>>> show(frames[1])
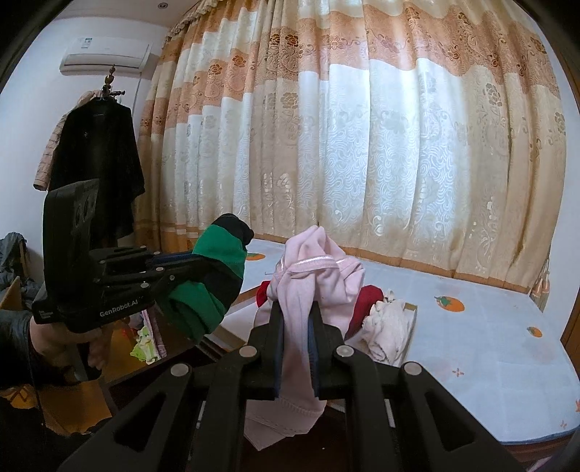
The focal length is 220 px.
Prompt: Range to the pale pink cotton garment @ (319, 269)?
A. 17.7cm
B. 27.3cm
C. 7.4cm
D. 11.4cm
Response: D.

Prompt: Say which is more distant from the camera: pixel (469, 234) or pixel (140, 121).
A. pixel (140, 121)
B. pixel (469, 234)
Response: A.

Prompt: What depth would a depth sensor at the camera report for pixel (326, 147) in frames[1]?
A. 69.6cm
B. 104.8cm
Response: A.

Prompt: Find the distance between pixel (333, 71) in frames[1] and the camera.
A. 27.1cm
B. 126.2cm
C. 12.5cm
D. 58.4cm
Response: D.

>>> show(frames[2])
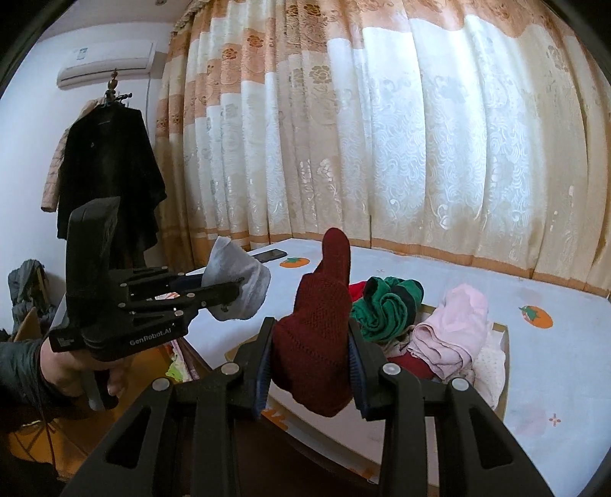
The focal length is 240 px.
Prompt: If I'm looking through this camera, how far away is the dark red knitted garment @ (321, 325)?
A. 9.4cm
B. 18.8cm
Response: A.

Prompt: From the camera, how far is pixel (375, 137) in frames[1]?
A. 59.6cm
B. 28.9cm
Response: A.

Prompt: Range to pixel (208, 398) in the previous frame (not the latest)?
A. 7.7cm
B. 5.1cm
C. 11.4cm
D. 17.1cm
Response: B.

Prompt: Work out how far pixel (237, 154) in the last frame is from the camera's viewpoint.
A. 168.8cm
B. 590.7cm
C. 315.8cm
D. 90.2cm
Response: D.

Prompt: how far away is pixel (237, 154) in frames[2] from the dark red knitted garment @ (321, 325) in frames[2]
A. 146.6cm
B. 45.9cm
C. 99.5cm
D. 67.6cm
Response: C.

